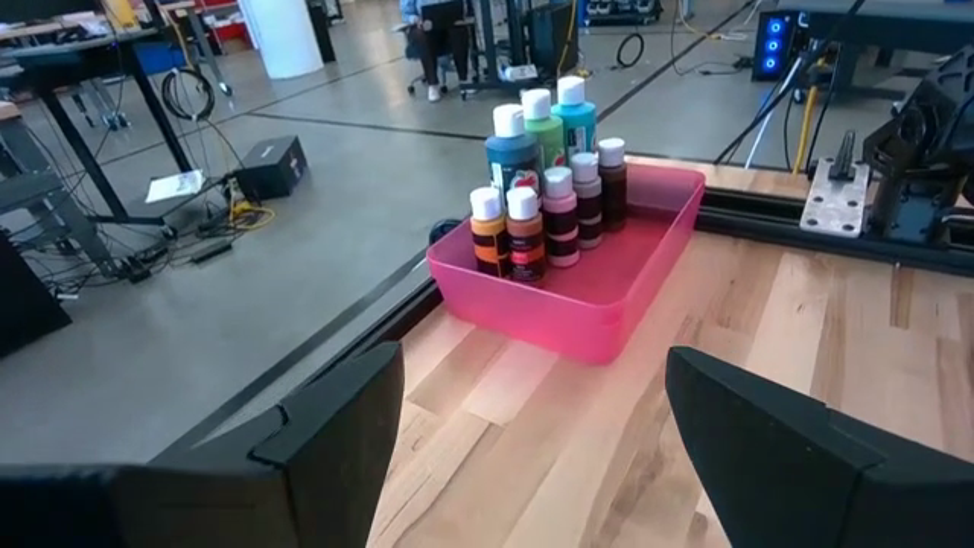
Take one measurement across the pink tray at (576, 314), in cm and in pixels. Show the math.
Physical size ≈ 23.5 cm
Edge pixels: (461, 317), (687, 240)
Apparent size = √((687 - 461)² + (317 - 240)²) = 239 px
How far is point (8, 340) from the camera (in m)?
1.959
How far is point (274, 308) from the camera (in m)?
2.035
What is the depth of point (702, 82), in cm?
376.1
